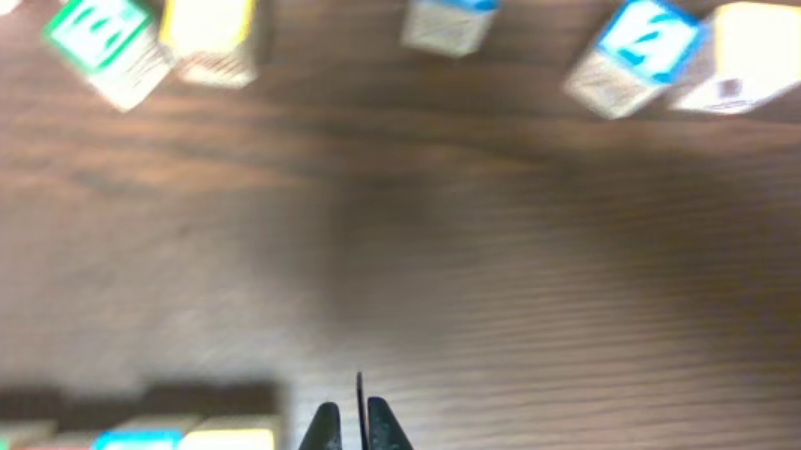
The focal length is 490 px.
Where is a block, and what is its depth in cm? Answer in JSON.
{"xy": [635, 60], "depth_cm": 18.5}
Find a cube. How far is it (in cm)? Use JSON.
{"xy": [441, 39], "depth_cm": 20.9}
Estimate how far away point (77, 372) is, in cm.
19.6
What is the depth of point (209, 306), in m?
0.201
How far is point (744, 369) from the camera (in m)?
0.202
